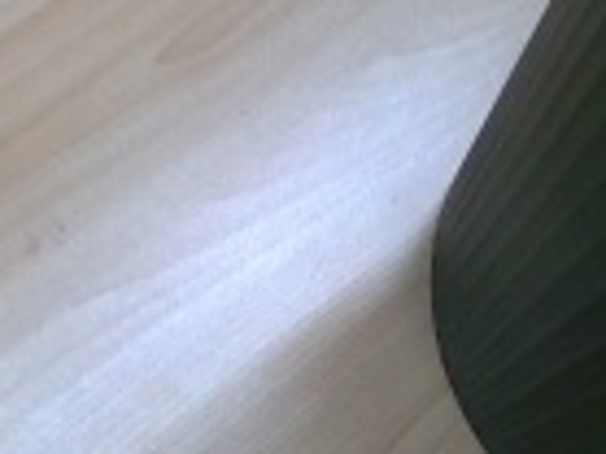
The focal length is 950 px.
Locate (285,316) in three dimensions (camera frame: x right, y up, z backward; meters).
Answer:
(-0.007, -0.031, -0.324)

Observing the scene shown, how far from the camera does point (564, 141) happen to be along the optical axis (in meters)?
0.225

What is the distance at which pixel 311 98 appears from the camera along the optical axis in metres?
0.358

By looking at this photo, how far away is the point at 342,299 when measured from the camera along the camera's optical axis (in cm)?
33.0

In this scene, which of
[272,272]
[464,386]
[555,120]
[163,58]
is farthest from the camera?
[163,58]

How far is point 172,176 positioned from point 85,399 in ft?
0.282

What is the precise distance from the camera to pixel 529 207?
0.245m

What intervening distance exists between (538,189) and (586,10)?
4.5 centimetres

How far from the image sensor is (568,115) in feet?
0.732

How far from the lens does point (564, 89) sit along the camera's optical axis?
22.5 cm

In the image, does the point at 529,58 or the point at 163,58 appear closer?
the point at 529,58

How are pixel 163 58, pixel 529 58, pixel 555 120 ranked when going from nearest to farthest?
pixel 555 120
pixel 529 58
pixel 163 58

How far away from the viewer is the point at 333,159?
0.350m

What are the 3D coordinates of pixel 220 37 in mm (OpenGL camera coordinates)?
(-32, 72, -363)

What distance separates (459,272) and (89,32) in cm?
16.5

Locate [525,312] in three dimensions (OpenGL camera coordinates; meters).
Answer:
(0.058, -0.023, -0.254)

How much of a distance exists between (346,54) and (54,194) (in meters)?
0.123

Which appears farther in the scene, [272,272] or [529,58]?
[272,272]

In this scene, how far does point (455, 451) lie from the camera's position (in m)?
0.316

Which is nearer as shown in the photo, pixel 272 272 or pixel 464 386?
pixel 464 386

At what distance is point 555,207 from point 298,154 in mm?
134

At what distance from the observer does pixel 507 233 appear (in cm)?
25.9

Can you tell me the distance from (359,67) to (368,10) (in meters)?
0.026
